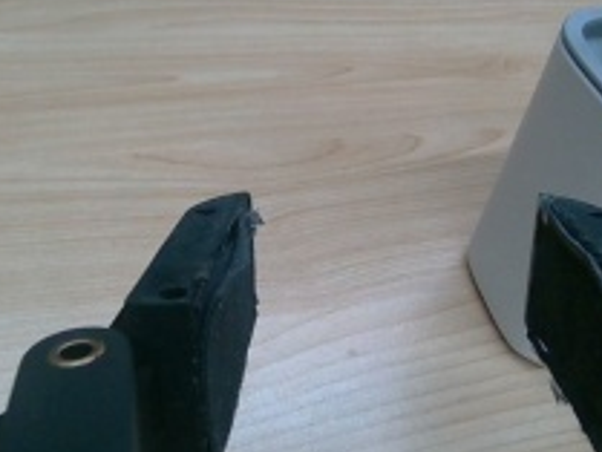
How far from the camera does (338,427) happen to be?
0.215 meters

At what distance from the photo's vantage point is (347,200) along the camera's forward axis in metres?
0.286

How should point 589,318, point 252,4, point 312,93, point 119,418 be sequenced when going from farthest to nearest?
point 252,4, point 312,93, point 589,318, point 119,418

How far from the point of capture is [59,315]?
0.756 ft

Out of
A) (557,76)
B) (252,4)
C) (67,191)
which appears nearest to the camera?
(557,76)

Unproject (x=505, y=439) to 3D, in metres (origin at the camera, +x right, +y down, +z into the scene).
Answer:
(0.073, 0.075, 0.219)

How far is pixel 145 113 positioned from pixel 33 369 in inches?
10.12

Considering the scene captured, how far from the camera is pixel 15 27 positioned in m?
0.341

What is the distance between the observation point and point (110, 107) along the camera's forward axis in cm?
30.7

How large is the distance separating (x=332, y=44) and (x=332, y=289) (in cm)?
17.6

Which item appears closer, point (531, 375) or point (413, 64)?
point (531, 375)

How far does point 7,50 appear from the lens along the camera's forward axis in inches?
12.84

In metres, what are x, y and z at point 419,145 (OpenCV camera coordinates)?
(0.061, -0.041, 0.318)

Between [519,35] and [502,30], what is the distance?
0.47 inches

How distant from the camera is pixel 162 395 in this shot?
7.5 centimetres

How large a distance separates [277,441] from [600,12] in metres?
0.177

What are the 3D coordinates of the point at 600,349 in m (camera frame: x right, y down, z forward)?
(0.038, 0.016, 0.077)

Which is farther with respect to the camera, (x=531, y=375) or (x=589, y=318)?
(x=531, y=375)

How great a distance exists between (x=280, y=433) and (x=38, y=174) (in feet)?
0.502

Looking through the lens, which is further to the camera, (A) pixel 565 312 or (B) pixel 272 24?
(B) pixel 272 24

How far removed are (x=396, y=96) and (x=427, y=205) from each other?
0.081 meters

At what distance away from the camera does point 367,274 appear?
25.9 cm

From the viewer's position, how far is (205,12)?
373 mm
